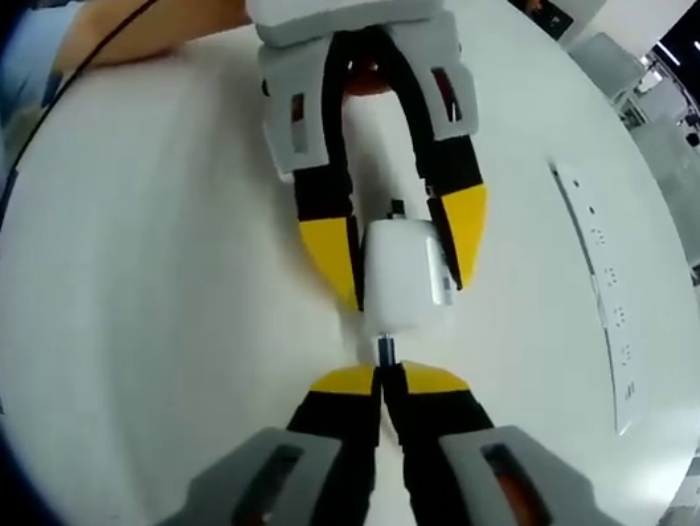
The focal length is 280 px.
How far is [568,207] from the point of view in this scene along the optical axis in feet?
0.674

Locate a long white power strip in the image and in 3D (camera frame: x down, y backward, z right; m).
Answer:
(601, 309), at (0.049, -0.174, 0.224)

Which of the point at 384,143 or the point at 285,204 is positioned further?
the point at 384,143

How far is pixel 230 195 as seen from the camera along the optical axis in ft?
0.490

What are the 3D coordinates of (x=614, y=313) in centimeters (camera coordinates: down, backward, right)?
(5.7, -17.5, 25.1)

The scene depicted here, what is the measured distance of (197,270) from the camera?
0.133 metres

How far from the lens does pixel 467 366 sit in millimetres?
142

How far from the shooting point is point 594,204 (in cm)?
22.0

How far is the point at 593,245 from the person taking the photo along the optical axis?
19.4cm

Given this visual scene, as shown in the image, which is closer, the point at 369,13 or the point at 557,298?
the point at 369,13

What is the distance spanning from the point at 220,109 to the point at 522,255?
248 mm

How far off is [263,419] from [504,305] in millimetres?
155

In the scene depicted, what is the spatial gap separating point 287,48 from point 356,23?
31 mm

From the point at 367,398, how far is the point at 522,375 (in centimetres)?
12.5

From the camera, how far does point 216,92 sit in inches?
6.82

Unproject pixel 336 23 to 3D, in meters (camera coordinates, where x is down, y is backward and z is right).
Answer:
(-0.091, -0.078, -0.009)

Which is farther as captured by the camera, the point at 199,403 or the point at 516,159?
the point at 516,159

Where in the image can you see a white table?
(148,269)

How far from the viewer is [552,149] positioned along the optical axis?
0.773 feet
